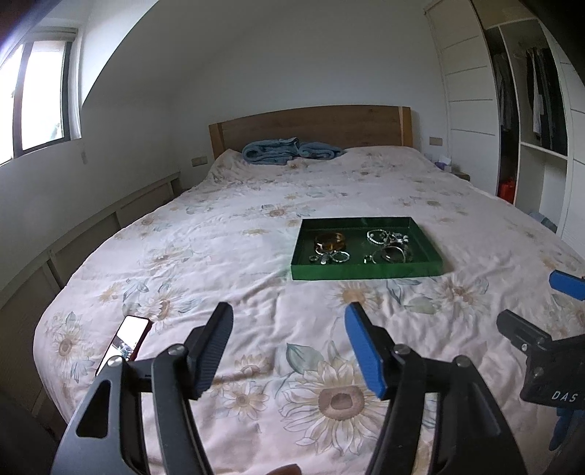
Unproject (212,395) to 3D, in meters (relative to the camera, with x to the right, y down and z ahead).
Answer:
(-0.099, 0.192, 0.230)

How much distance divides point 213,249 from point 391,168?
118.9 centimetres

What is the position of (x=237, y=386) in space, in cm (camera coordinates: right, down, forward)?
(-6.6, 18.0, 24.2)

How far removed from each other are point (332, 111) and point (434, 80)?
3.956 feet

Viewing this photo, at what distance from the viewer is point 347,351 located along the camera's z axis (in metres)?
0.269

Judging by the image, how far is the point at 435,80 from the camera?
1.409 m

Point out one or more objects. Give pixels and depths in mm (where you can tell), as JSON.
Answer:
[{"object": "red case", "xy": [126, 340], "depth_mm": 311}, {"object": "amber bangle", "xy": [330, 239]}, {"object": "window", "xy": [37, 99]}, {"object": "green tray", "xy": [366, 272], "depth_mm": 393}, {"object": "blue folded blanket", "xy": [289, 151], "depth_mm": 1561}, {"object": "open wardrobe", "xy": [527, 110]}]

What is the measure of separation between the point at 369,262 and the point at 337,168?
1091 mm

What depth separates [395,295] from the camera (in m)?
0.344

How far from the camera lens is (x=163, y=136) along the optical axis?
1708 millimetres

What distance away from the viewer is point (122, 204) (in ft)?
4.218

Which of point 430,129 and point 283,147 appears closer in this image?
point 283,147

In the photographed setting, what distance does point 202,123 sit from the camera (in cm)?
181.0

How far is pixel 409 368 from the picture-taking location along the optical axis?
0.062 m

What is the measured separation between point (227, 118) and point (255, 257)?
1830 millimetres

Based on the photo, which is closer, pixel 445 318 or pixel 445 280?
pixel 445 318

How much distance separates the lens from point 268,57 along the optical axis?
151.6 cm

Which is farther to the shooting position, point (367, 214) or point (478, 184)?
point (478, 184)
